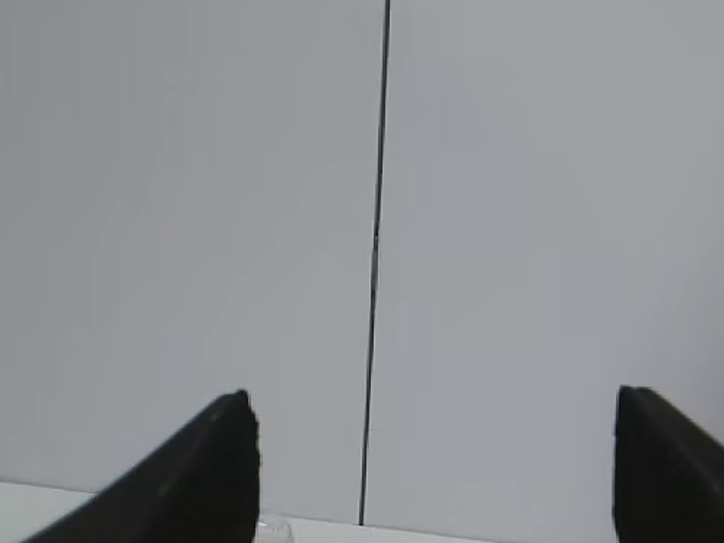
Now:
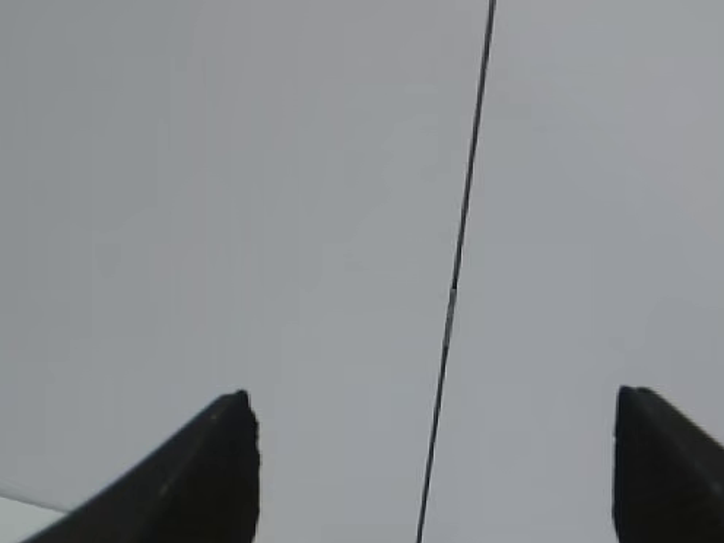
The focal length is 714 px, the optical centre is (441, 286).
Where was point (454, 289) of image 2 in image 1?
[379, 236]
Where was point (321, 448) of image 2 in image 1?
[267, 395]
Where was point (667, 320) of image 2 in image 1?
[571, 249]
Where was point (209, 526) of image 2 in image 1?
on the gripper
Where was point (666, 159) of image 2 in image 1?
[559, 104]
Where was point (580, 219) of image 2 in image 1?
[488, 163]
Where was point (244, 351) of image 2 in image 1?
[185, 310]
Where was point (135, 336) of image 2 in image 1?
[76, 304]
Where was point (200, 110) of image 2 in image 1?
[122, 80]
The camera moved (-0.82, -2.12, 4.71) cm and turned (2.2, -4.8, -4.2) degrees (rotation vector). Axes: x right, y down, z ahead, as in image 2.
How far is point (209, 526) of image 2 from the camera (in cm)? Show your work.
Same point in image 1: it moves with the camera, so can't triangulate
Depth ≈ 9.8 cm
